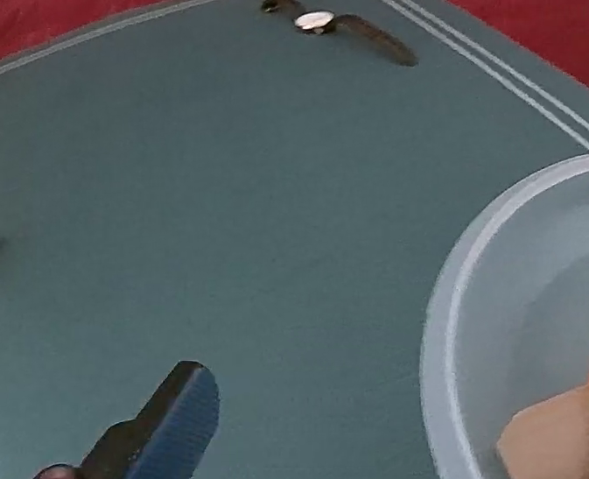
1. Which is the far one, pixel (x=164, y=130) or pixel (x=446, y=173)? Format: JSON
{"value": "pixel (x=164, y=130)"}
2. For this image, determine the depth of pixel (x=350, y=161). (Unit: millimetres) Format: JSON
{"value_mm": 286}
3. Give me the depth of pixel (x=375, y=167). (Unit: millimetres) Format: JSON
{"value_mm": 280}
